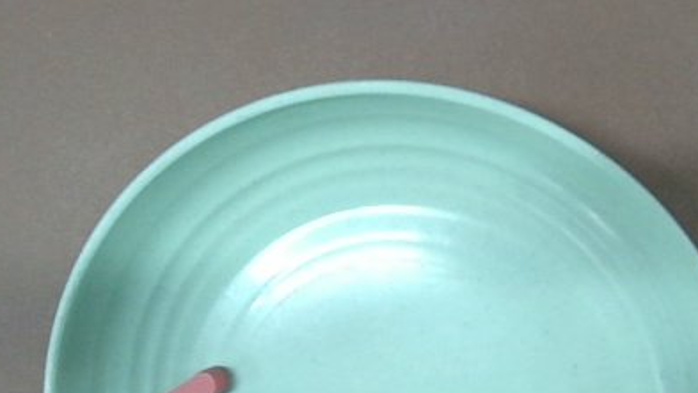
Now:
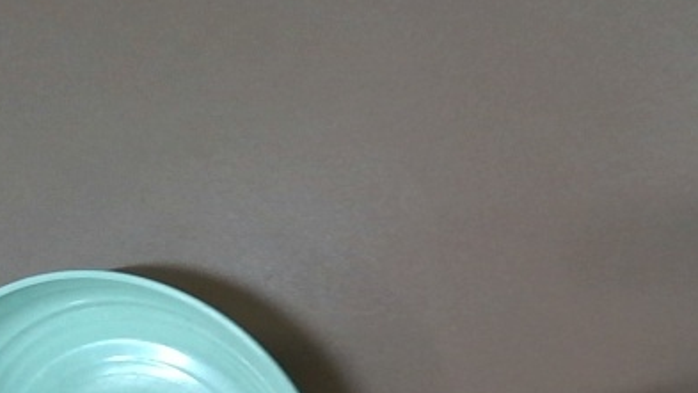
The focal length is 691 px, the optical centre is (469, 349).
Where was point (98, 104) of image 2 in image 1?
out of view
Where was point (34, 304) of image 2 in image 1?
[290, 138]
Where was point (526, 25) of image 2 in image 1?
out of view
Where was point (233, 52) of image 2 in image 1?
out of view
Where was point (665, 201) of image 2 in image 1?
out of view
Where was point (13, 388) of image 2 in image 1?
[227, 267]
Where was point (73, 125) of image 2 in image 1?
out of view
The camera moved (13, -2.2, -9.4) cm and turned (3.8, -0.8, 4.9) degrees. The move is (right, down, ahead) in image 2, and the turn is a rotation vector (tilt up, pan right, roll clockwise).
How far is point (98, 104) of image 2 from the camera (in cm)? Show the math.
Match in image 1: out of view, so can't triangulate
Estimated depth ≈ 28.3 cm
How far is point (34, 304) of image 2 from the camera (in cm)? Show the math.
Match in image 1: (290, 138)
Lens distortion: small
Corrected for the turn = (290, 138) rotated by (-3.8, 0.8, -4.9) degrees = (288, 203)
Disparity in x = 288 − 34 = 254 px
Pixels from centre = 288 − 469 = -181 px
Depth = (focal length × move right − pixels from centre × move ahead) / disparity = (691 × 13 − (-181) × (-9.4)) / 254 = (8983 − 1701.4) / 254 = 7281.6 / 254 = 28.7 cm
